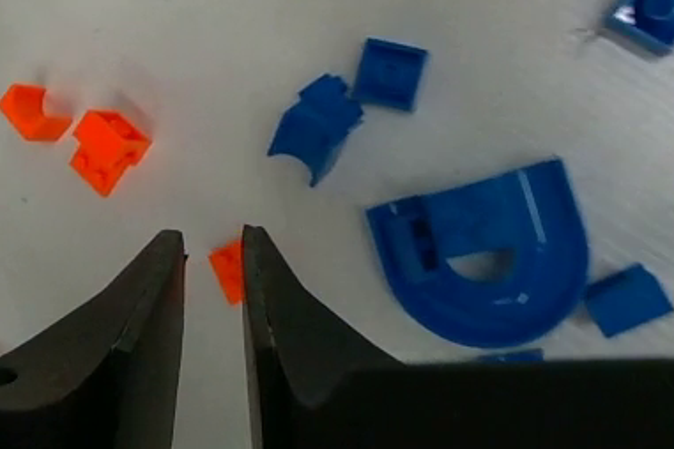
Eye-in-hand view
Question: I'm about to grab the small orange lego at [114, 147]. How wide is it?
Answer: around 0.019 m

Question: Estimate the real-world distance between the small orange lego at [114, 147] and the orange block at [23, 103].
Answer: around 0.035 m

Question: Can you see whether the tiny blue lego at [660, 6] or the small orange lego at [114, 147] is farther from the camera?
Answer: the small orange lego

